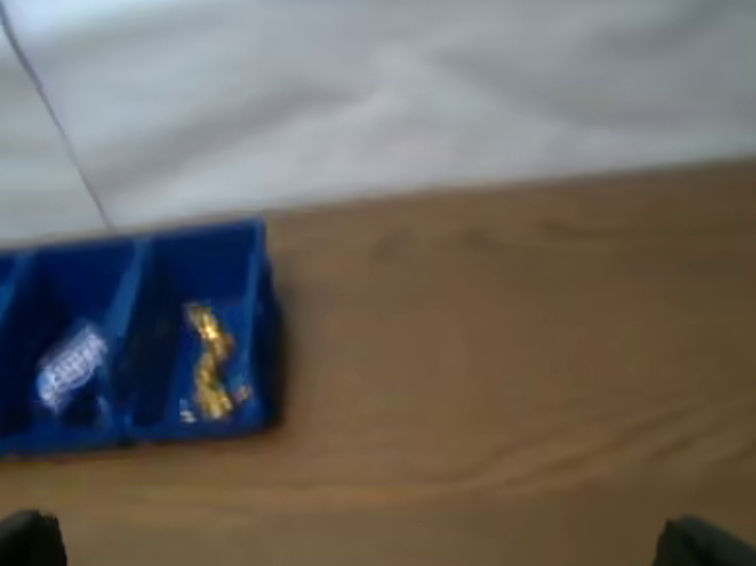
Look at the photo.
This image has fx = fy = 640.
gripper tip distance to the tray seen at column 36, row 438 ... 16.2 inches
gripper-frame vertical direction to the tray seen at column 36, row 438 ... down
